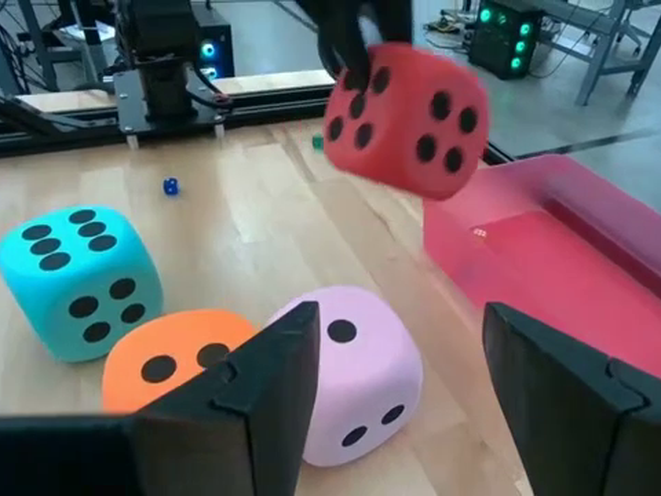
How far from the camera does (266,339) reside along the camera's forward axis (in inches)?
3.33

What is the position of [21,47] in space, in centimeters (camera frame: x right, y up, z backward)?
(-183.9, 119.8, -279.9)

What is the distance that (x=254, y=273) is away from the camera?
0.406m

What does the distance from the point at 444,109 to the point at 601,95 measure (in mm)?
3531

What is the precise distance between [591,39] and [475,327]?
3700 mm

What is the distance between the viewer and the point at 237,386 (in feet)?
0.218

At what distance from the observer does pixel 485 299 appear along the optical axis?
363 millimetres

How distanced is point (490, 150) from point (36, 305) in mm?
506

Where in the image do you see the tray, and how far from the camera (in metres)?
(602, 276), 0.414 metres

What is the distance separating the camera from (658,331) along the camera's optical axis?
361 mm

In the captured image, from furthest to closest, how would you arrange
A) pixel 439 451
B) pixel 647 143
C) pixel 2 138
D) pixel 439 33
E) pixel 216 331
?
pixel 439 33, pixel 647 143, pixel 2 138, pixel 439 451, pixel 216 331

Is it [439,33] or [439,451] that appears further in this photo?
[439,33]

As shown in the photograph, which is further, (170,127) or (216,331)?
(170,127)

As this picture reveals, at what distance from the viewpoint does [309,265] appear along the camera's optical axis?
1.365ft

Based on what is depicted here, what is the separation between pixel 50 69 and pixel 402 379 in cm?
310.9

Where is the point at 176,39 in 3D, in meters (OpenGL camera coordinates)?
(-0.176, 0.241, -0.528)

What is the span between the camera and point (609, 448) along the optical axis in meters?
0.059

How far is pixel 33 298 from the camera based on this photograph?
285 mm
